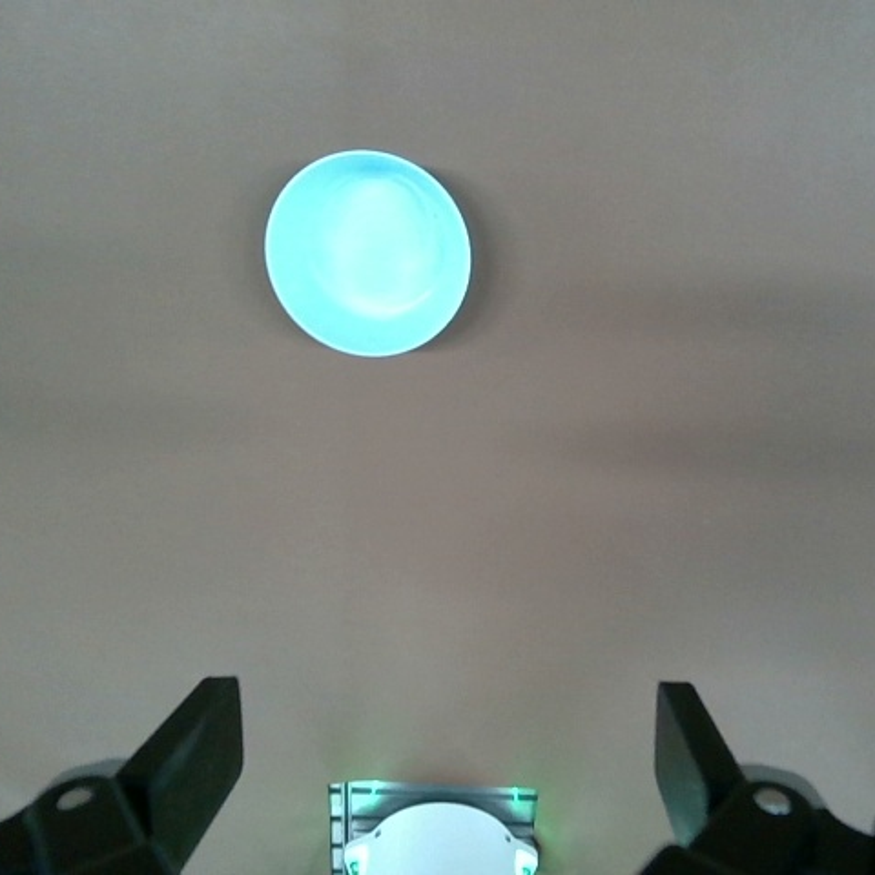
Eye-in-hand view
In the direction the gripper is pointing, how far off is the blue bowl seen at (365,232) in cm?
30.8
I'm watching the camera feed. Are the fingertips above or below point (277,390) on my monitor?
below
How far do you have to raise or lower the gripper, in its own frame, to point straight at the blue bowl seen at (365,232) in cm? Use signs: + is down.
-15.8
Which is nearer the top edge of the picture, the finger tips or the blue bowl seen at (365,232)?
the blue bowl seen at (365,232)
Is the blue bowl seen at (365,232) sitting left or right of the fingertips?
left
